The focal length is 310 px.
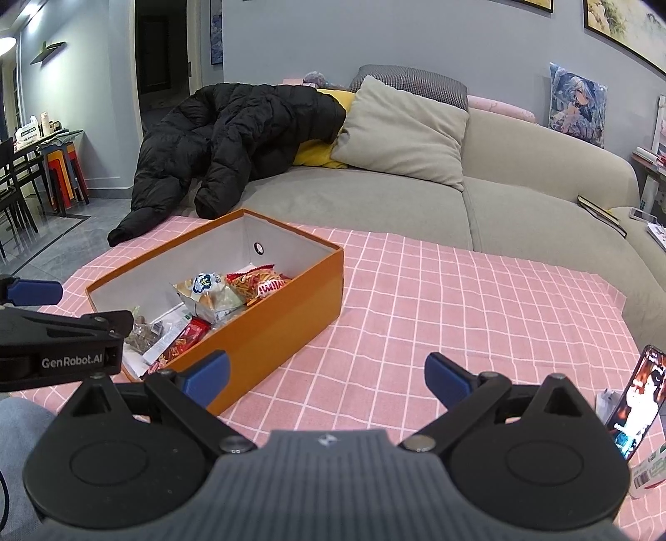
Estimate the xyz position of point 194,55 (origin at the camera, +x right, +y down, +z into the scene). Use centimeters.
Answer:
(-123.4, -205.7, 209.7)

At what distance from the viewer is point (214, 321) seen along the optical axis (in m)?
0.400

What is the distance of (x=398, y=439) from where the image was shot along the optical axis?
0.304 m

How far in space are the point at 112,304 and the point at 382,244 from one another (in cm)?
50.6

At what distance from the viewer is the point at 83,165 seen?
6.327 ft

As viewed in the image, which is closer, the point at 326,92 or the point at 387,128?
the point at 387,128

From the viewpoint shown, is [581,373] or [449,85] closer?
[581,373]

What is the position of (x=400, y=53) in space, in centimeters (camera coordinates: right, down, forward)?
(31.9, -101.6, 109.5)

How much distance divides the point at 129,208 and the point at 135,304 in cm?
187.5

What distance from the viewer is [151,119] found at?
272.5 cm

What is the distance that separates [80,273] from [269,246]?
46.3 cm

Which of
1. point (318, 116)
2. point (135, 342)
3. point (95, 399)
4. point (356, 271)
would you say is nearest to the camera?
point (95, 399)

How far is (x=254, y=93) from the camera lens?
0.852m

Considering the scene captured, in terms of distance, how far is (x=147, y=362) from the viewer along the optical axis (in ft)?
1.168

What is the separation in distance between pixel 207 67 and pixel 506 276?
115.55 inches

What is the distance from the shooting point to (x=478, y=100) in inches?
42.11

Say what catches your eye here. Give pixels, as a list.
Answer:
- phone (637,399)

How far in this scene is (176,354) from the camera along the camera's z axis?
35.4 centimetres
